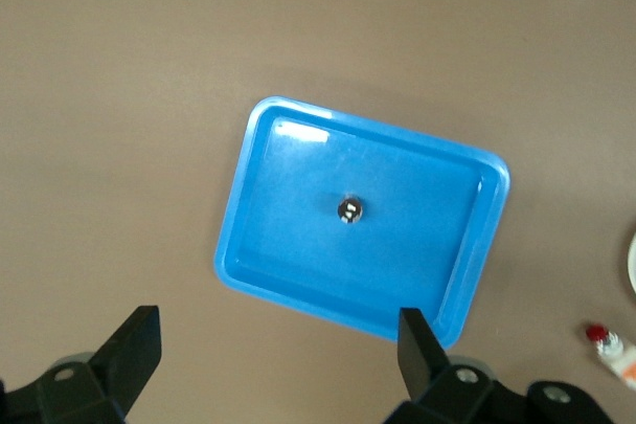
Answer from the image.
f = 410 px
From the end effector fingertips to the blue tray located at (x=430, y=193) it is 40.6 centimetres.
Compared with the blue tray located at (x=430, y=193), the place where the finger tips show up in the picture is lower.
